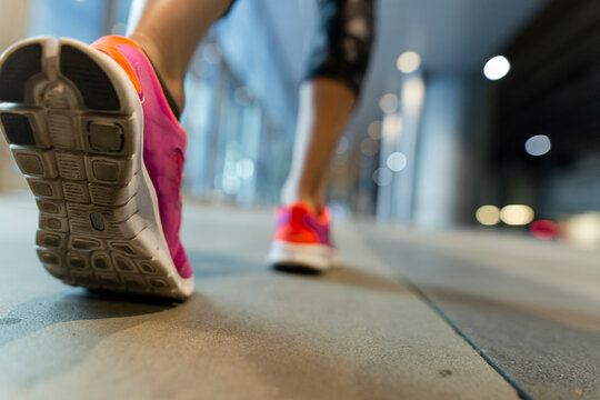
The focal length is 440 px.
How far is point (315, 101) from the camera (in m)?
0.592
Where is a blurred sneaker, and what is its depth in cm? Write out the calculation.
Position in the image: (302, 240)
Edge pixels: (291, 205), (313, 271)
Span in pixels = sqrt((313 - 291)^2 + (271 - 205)^2) = 70 px
Real span ≈ 9.0 cm
Depth = focal length * real span / span in pixels = 440 * 9.0 / 70 = 56.6 cm
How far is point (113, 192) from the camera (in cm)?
29.4
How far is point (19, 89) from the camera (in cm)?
27.6
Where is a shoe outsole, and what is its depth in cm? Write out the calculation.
Position in the image: (301, 257)
Edge pixels: (268, 255), (336, 259)
Span in pixels = sqrt((336 - 268)^2 + (259 - 255)^2) = 68 px
Real span ≈ 8.5 cm
Depth = focal length * real span / span in pixels = 440 * 8.5 / 68 = 55.0 cm
